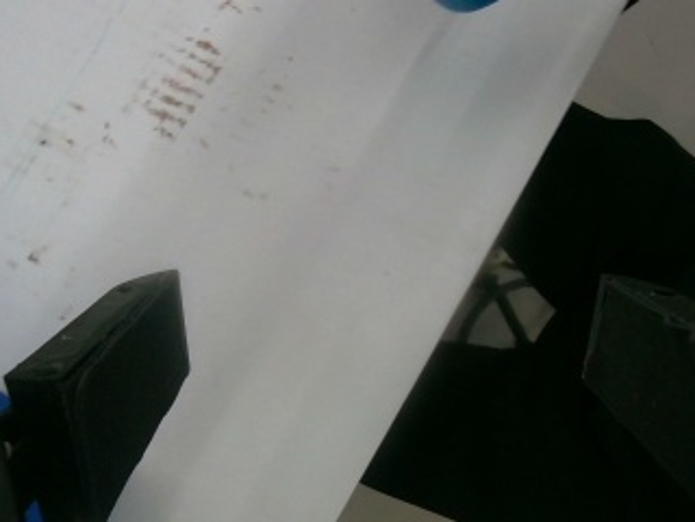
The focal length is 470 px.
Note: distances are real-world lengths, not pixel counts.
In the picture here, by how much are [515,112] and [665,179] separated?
18.5 centimetres

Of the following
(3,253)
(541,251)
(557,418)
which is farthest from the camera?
(541,251)

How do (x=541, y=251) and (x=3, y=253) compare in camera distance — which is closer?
(x=3, y=253)

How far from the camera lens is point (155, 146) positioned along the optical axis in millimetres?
311

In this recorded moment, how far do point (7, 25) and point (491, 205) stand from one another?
1.145 feet

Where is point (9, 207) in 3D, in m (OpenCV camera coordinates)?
(-0.219, -0.035, 0.299)

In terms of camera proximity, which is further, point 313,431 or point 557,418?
point 557,418

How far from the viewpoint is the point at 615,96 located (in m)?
1.079

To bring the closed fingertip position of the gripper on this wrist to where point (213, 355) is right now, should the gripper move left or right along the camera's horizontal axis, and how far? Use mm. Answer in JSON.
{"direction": "left", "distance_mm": 95}

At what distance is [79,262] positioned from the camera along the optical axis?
30.2 cm

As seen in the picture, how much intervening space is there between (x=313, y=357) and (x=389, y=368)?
52 millimetres

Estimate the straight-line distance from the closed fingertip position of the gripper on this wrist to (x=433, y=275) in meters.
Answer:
0.222

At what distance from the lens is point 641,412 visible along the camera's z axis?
8.1 cm

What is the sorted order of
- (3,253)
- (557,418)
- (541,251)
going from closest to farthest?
1. (3,253)
2. (557,418)
3. (541,251)

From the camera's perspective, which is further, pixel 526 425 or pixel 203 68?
pixel 526 425

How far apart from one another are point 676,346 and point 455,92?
299mm

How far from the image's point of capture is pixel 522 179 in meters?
0.342

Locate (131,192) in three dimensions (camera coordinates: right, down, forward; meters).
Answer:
(-0.143, -0.045, 0.308)

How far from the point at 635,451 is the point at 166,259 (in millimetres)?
371

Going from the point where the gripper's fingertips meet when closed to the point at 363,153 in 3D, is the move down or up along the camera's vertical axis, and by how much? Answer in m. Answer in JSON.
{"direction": "up", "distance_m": 0.082}

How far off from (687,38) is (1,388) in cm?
144.1

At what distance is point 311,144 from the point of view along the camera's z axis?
324 mm

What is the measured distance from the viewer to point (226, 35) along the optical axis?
321 mm

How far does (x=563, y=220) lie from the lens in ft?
1.448

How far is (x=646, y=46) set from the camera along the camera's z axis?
110.5 centimetres

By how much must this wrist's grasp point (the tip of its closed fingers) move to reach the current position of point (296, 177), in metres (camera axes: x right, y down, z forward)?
(-0.042, -0.065, 0.208)

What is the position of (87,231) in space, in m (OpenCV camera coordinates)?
(-0.170, -0.019, 0.304)
